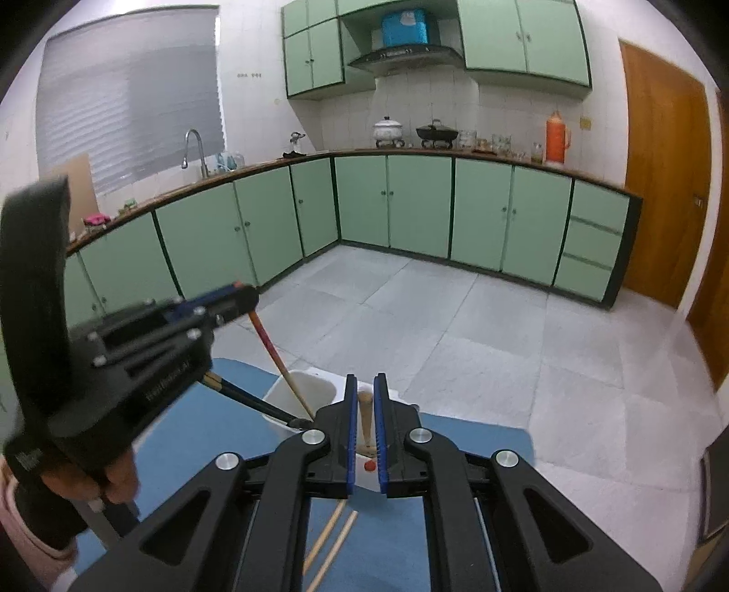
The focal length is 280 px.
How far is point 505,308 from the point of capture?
55.55 inches

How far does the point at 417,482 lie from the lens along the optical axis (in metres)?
0.065

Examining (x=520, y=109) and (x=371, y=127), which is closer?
(x=520, y=109)

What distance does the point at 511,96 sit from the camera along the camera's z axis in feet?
4.414

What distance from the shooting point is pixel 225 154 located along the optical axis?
162.8 cm

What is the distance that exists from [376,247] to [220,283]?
1210 mm

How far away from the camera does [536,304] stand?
1.410 m

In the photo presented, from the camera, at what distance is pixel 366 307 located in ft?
4.958

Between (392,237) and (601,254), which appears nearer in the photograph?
(601,254)

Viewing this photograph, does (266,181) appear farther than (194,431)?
Yes

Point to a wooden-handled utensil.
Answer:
(365, 421)

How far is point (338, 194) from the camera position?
6.710 feet

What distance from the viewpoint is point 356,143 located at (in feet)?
7.394

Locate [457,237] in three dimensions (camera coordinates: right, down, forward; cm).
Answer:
(60.2, -46.7, 169.9)

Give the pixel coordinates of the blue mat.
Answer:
(474,437)

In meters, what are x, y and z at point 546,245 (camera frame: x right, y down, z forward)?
(1.072, -0.379, 1.371)

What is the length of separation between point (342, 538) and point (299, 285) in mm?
1624

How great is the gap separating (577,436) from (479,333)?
0.681m

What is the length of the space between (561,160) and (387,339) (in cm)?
140.7
